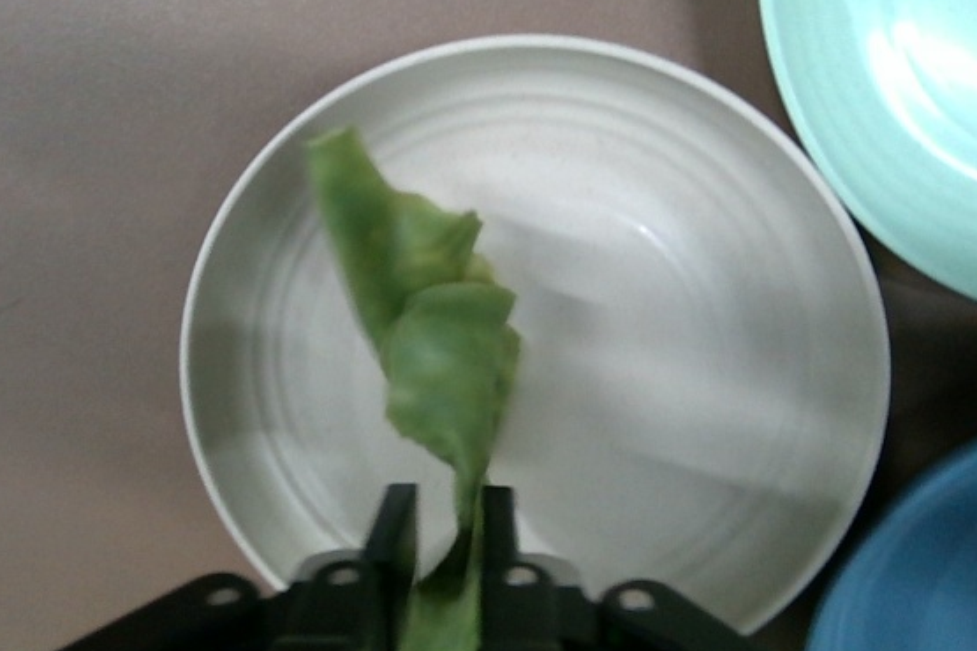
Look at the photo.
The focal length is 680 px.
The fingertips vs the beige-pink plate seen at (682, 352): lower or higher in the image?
Lower

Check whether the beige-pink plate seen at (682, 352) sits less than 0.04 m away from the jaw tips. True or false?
False

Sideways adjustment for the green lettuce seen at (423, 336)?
Left 0.005 m

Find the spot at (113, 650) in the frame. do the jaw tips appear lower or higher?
Higher

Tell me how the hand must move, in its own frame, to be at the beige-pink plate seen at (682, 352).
Right 0.066 m, then up 0.041 m, then forward 0.038 m

